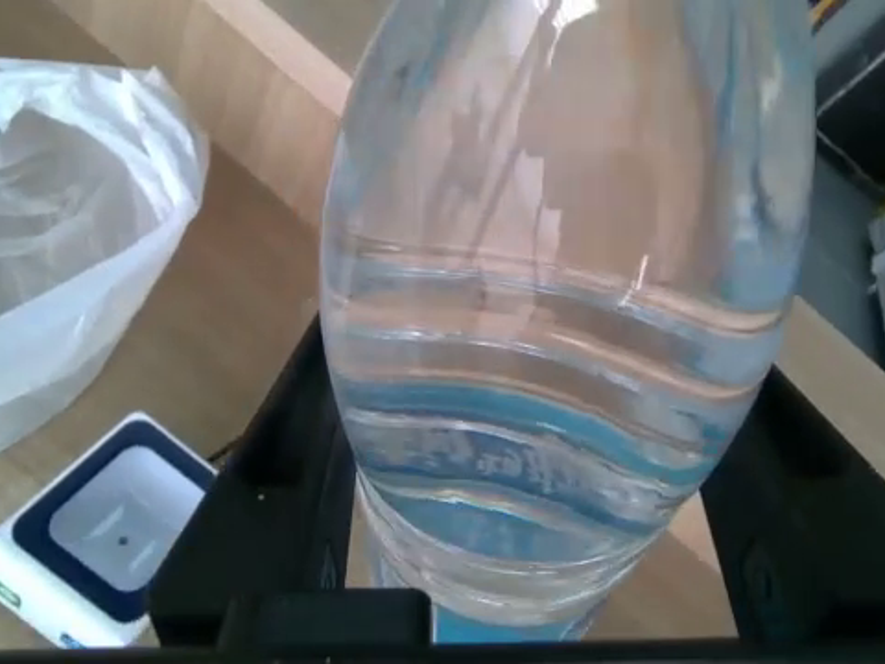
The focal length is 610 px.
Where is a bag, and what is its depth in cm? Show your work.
Position in the image: (43, 155)
Endpoints: (40, 63), (40, 425)
Size in the image = 425 - 63 = 362 px
Actual size ≈ 24.5 cm
Depth = focal length * actual size / size in the image = 610 * 24.5 / 362 = 41.3 cm
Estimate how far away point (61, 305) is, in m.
0.351
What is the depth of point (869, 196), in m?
4.077
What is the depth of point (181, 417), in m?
0.451
